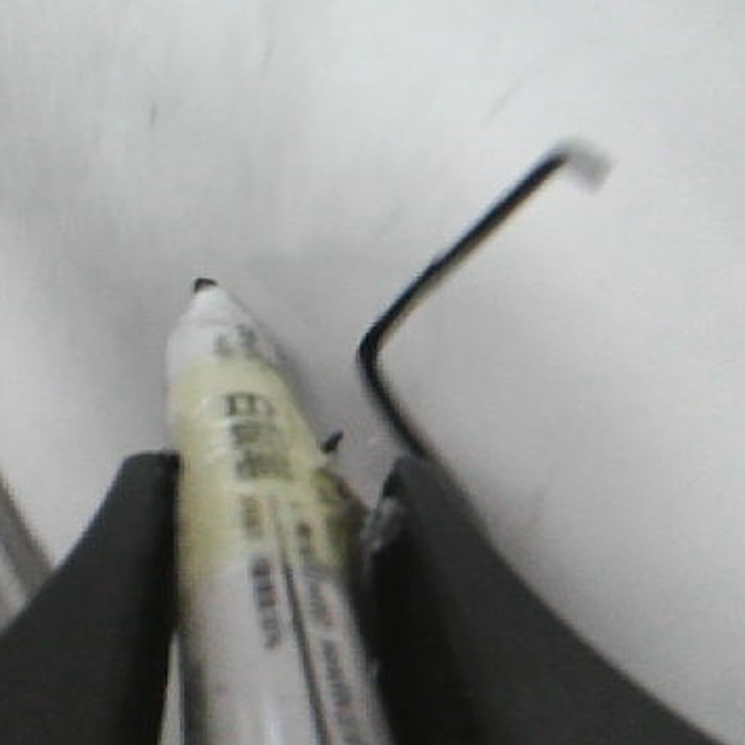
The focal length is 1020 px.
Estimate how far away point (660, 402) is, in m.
0.148
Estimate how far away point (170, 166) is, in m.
0.190
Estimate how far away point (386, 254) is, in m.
0.169
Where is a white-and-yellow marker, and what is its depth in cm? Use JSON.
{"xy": [283, 710], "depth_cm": 7.3}
